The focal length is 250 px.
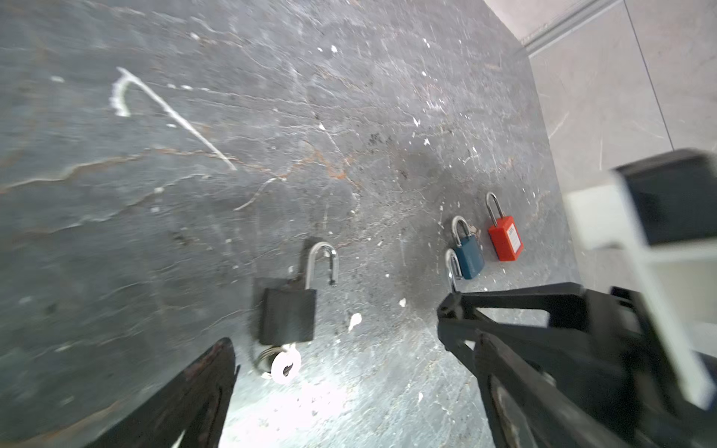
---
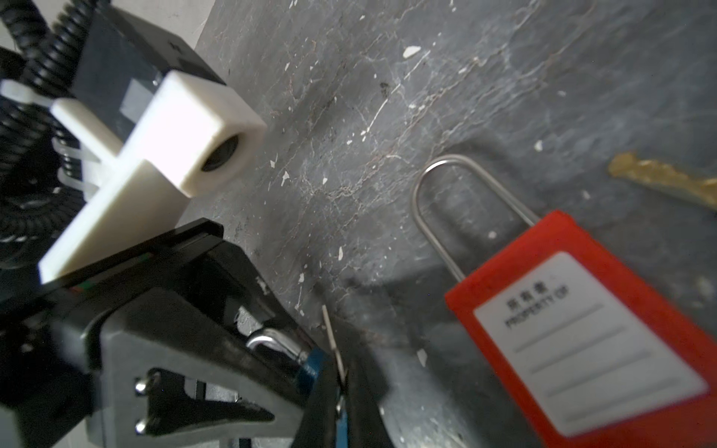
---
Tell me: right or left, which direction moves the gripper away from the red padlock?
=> left
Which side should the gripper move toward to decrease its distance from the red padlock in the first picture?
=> right
